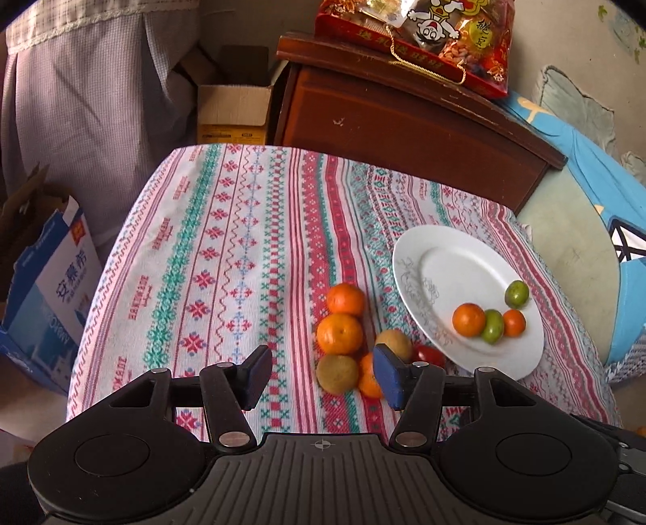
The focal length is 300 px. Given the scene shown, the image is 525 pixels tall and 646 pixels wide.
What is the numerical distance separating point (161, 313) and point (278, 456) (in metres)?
0.184

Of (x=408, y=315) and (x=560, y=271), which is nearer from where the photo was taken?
(x=408, y=315)

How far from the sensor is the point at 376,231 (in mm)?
328

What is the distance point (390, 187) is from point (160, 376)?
14.84 inches

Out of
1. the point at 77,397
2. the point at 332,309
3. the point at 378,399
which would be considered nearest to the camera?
the point at 77,397

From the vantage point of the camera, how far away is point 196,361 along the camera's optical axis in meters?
0.185

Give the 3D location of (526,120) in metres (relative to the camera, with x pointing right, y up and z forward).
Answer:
(0.416, 0.326, 0.452)

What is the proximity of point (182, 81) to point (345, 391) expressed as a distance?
49.3 centimetres

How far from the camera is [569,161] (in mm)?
369

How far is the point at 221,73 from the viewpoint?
0.584m

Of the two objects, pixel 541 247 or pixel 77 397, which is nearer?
pixel 77 397

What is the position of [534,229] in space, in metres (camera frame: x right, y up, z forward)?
(0.387, 0.090, 0.453)

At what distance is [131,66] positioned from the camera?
0.900 feet

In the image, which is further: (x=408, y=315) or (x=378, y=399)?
(x=408, y=315)

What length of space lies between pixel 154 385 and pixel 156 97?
0.455 m

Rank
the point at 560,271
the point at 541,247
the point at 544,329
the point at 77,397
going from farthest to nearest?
the point at 541,247 > the point at 560,271 > the point at 544,329 > the point at 77,397

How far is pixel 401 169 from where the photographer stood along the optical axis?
0.407 m

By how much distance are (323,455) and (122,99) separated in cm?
48.1

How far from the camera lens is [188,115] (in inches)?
16.83

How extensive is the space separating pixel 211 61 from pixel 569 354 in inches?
35.68

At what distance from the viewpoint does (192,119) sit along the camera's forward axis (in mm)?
450

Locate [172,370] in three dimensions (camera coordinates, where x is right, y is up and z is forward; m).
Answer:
(-0.100, -0.061, 0.175)

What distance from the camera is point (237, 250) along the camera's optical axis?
10.20 inches
